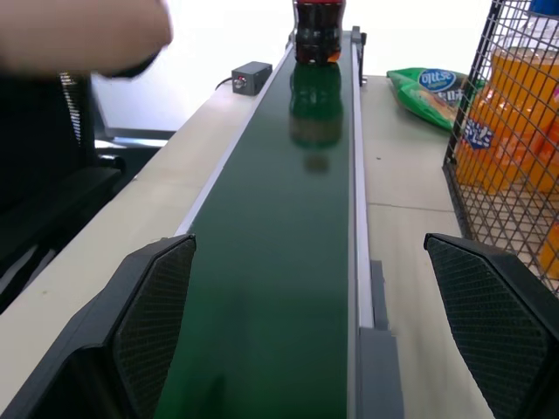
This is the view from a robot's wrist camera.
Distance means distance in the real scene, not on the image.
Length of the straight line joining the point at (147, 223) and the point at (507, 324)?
About 28.0 cm.

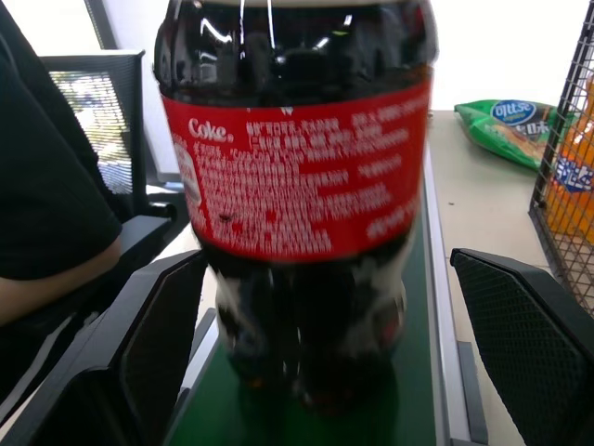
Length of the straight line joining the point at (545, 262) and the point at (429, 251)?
About 15.0 cm.

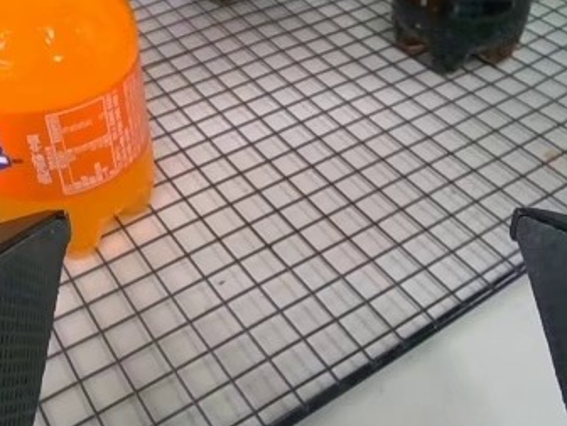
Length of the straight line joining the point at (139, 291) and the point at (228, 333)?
About 3.5 cm.

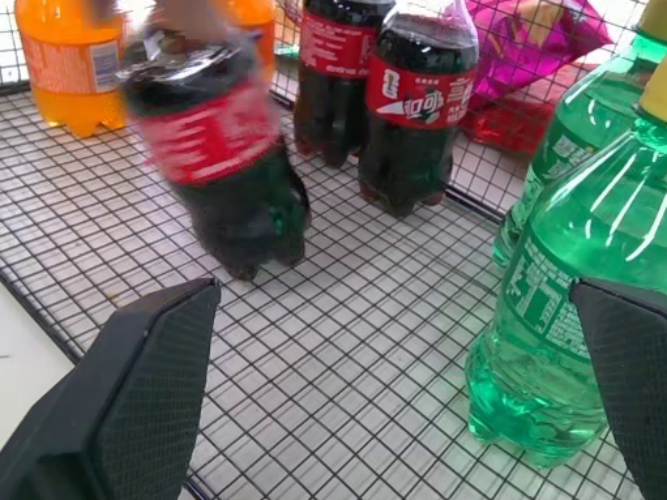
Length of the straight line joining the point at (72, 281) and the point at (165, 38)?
About 13.8 cm.

